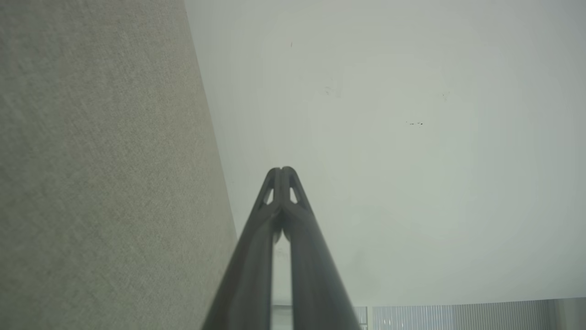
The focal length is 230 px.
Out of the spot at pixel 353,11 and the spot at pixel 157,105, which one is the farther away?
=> spot at pixel 353,11
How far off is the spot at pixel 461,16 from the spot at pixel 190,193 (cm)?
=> 63.3
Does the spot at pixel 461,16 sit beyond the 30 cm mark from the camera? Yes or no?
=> Yes.
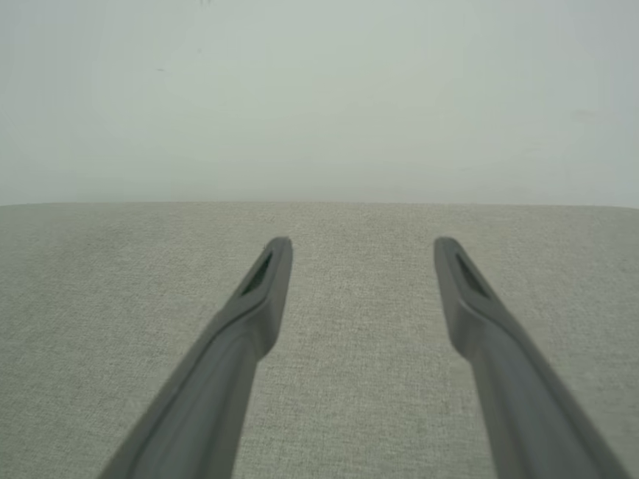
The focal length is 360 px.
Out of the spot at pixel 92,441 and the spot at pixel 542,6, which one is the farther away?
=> spot at pixel 542,6
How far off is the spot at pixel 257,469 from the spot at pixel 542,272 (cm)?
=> 27.1
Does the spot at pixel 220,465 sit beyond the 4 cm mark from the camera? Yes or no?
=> Yes.
